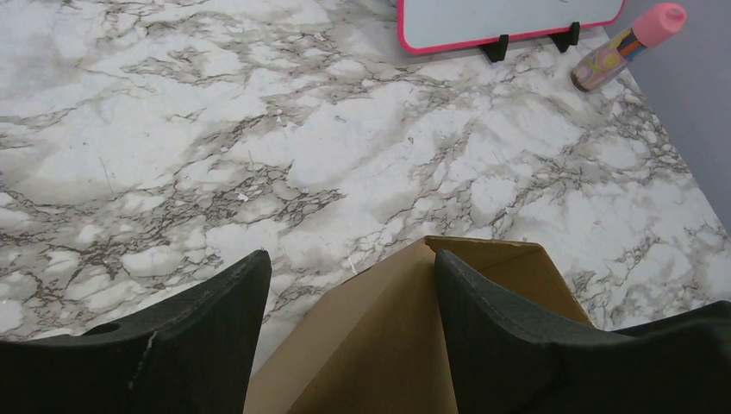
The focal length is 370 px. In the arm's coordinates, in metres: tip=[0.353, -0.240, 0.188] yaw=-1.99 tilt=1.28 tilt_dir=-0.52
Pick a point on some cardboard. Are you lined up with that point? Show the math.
Cardboard: at (359, 361)
Where the gripper would land if lowered straight down: (285, 313)
Gap right in the picture ≈ 0.002 m
Gap up in the picture ≈ -0.039 m
Picture right, in the arm's axes = (cos(yaw), sin(yaw)) = (cos(-1.99), sin(-1.99)) = (-0.407, -0.913)
Picture up, in the arm's axes = (-sin(yaw), cos(yaw)) = (0.913, -0.407)
Move = gap right * picture right + gap up * picture up = 0.002 * (-0.407, -0.913) + (-0.039) * (0.913, -0.407) = (-0.036, 0.014) m
Goal = tip + move = (0.353, -0.240) + (-0.036, 0.014) = (0.317, -0.226) m
Distance to move = sqrt((-0.036)^2 + 0.014^2) = 0.039 m
Lined up (within 0.02 m)? 0.039 >= 0.02, so no
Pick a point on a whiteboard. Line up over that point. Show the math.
Whiteboard: at (442, 25)
Where the gripper would land if lowered straight down: (285, 313)
Gap right in the picture ≈ 0.141 m
Gap up in the picture ≈ 0.316 m
Picture right, in the arm's axes = (cos(yaw), sin(yaw)) = (cos(-1.99), sin(-1.99)) = (-0.407, -0.913)
Picture up, in the arm's axes = (-sin(yaw), cos(yaw)) = (0.913, -0.407)
Move = gap right * picture right + gap up * picture up = 0.141 * (-0.407, -0.913) + 0.316 * (0.913, -0.407) = (0.231, -0.257) m
Goal = tip + move = (0.353, -0.240) + (0.231, -0.257) = (0.584, -0.497) m
Distance to move = sqrt(0.231^2 + (-0.257)^2) = 0.346 m
Lined up before moving (within 0.02 m)? 0.346 >= 0.02, so no
